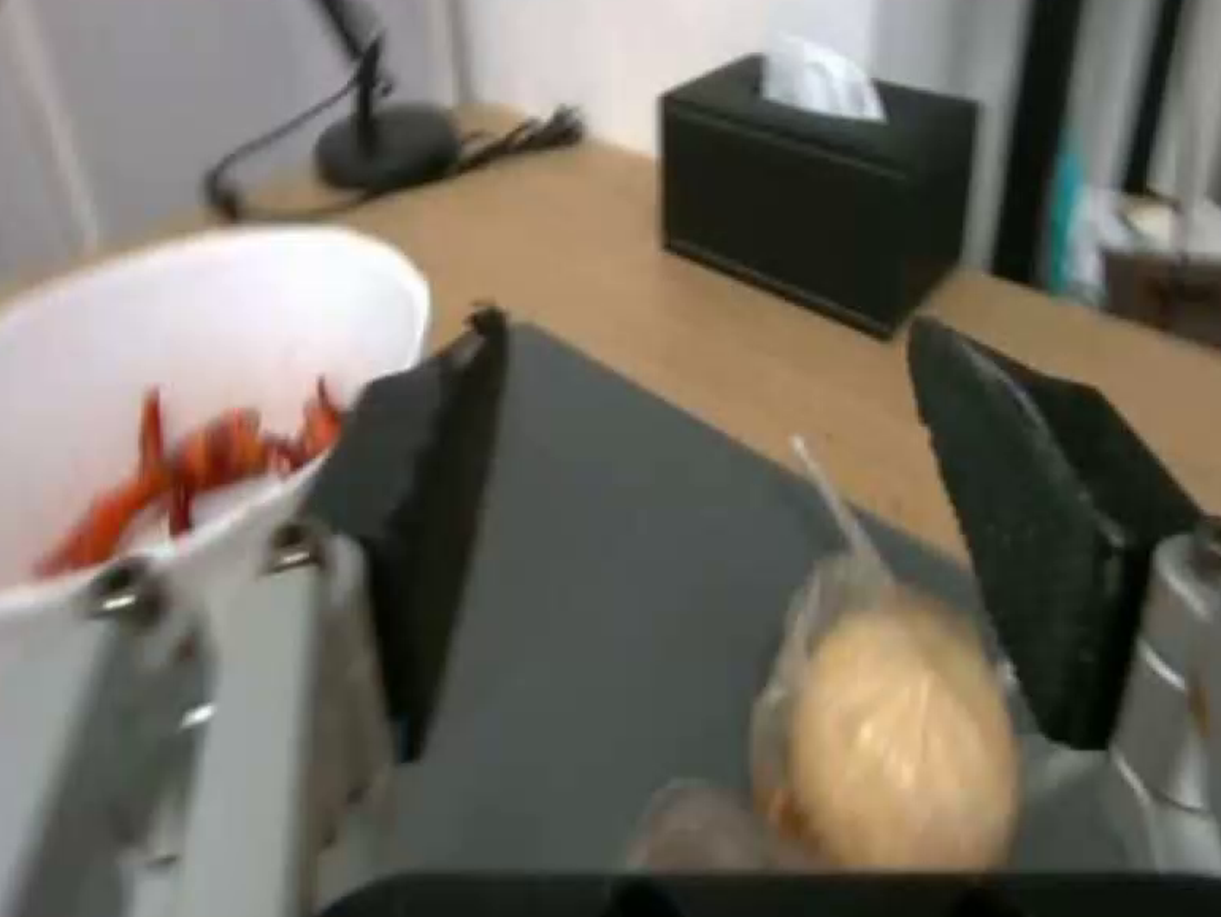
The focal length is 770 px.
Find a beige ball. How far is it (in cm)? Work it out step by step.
Pixel: (903, 748)
Endpoints: (792, 732), (1012, 732)
Apparent size = 1012 − 792 = 220 px
Real size ≈ 7.1 cm
Distance = focal length × real size / apparent size = 770 × 7.1 / 220 = 24.9 cm
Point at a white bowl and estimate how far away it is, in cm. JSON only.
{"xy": [15, 422], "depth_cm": 36.3}
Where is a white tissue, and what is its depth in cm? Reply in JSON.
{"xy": [812, 78], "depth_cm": 54.4}
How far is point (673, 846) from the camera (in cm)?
26.8
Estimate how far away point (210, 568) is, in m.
0.25
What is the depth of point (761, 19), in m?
0.64
